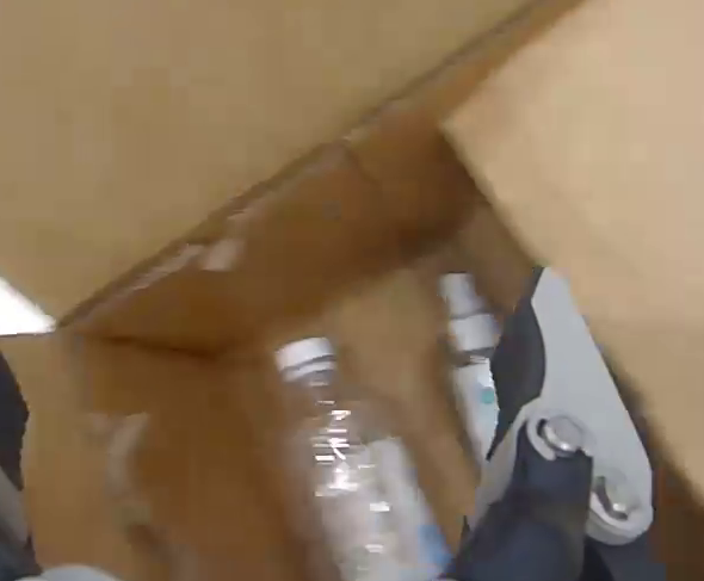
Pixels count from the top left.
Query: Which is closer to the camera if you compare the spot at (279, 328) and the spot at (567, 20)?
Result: the spot at (567, 20)
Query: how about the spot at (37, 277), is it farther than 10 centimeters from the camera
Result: yes
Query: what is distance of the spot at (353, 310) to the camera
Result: approx. 36.7 centimeters
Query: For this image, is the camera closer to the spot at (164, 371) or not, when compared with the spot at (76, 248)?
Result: no
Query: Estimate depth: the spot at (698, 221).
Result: approx. 20.8 centimeters
